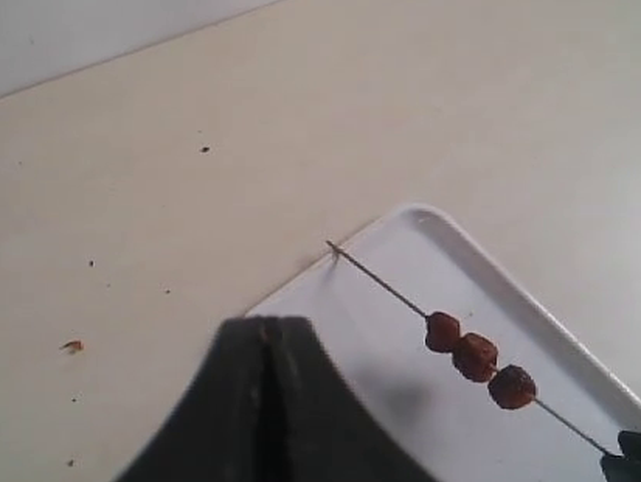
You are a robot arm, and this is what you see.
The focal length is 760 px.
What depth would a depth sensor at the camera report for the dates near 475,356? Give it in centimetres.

Roughly 45.6 centimeters.

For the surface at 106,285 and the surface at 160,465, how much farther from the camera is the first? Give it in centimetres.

Roughly 40.6 centimeters.

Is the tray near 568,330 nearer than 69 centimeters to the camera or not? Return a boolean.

True

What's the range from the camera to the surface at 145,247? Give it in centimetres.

Roughly 50.3 centimeters.

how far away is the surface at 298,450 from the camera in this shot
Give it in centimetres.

Roughly 8.2 centimeters.

